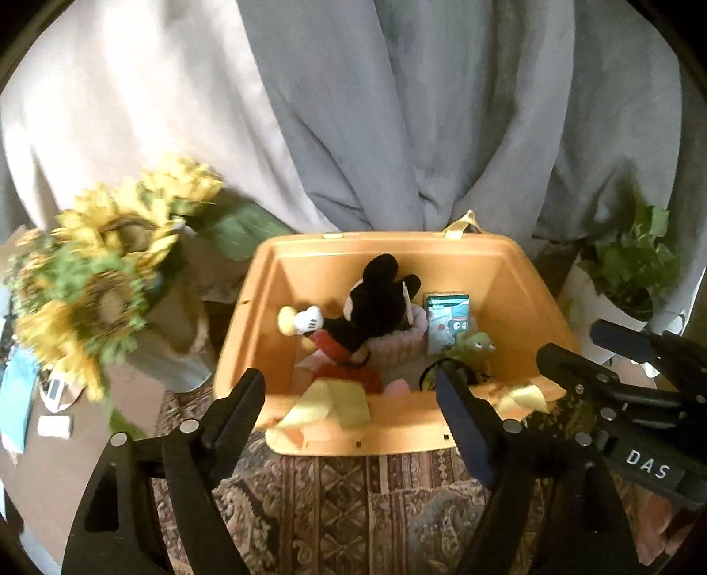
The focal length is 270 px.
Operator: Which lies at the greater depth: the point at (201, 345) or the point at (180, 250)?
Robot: point at (201, 345)
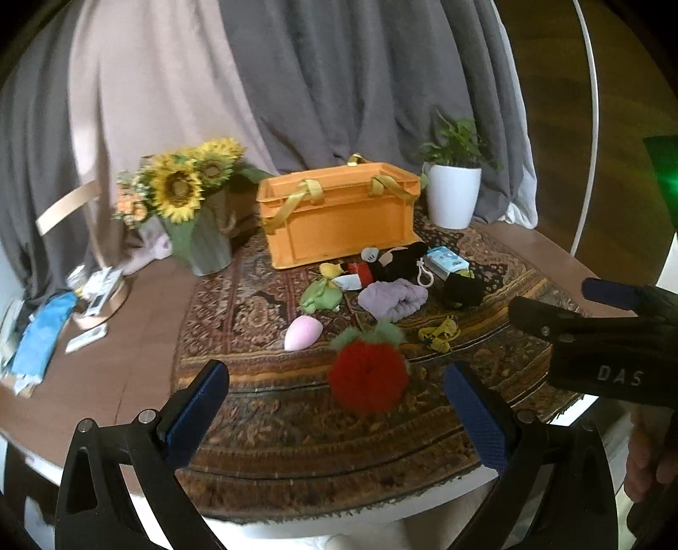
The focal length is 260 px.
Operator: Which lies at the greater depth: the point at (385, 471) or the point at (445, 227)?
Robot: point at (445, 227)
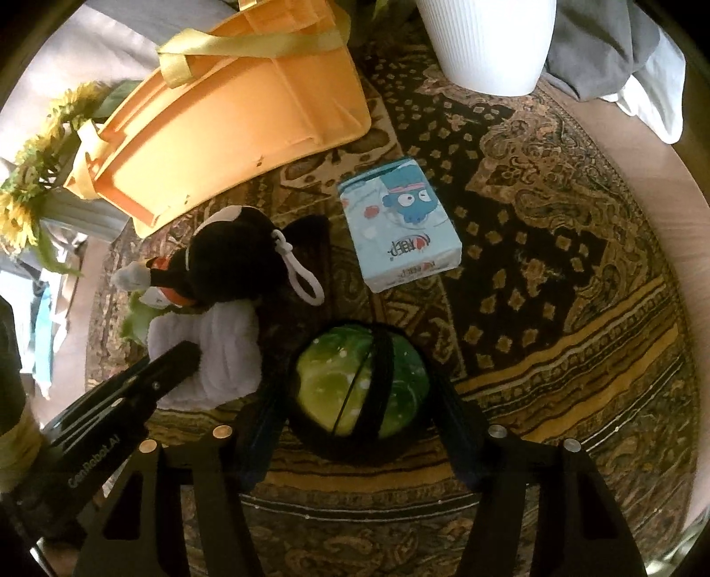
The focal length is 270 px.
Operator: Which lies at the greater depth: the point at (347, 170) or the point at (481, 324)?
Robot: point at (347, 170)
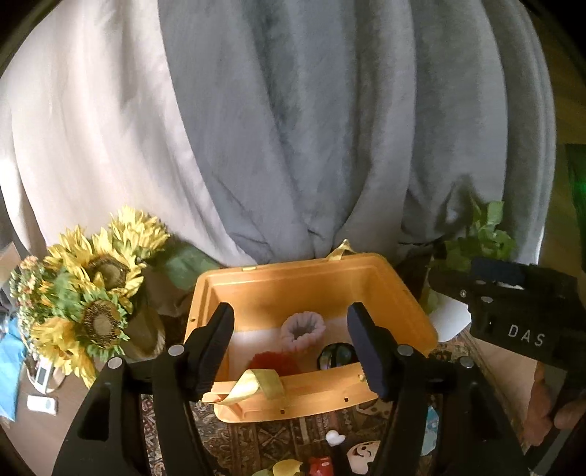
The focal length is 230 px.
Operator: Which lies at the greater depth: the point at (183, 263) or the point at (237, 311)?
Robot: point at (237, 311)
